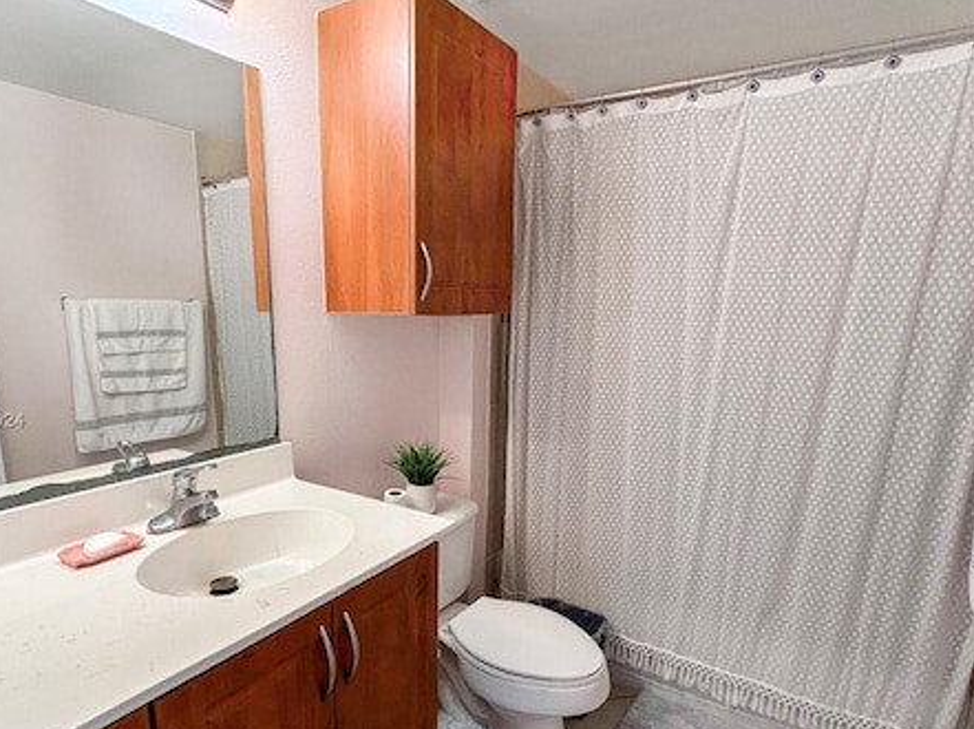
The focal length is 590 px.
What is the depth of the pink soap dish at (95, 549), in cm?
109.7
